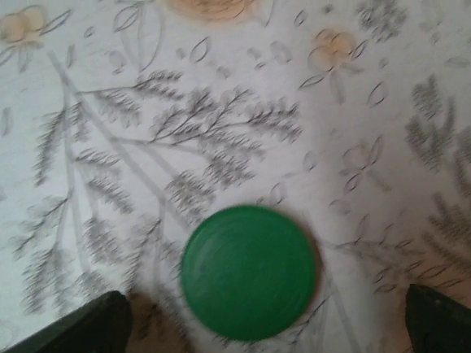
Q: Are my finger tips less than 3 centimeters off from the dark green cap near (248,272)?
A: Yes
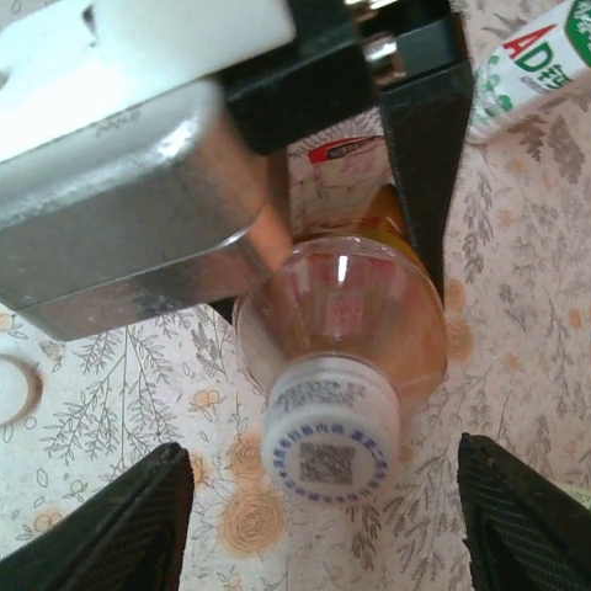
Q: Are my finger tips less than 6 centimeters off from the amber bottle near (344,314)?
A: Yes
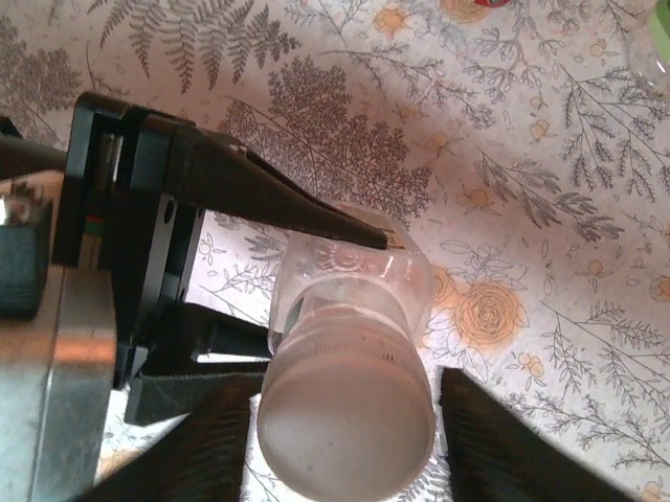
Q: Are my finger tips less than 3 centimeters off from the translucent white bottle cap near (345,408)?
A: Yes
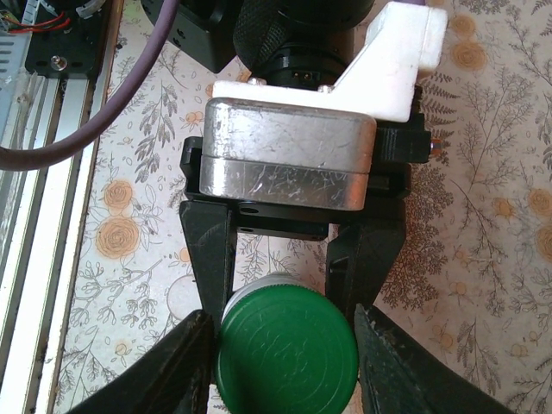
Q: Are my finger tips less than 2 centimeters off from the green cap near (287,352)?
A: Yes
